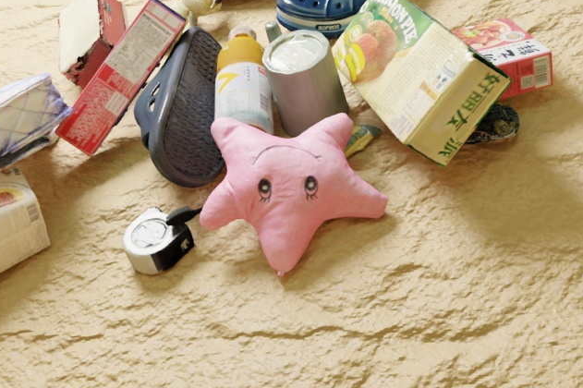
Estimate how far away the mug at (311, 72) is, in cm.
100.1
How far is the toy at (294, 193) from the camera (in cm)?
88.0
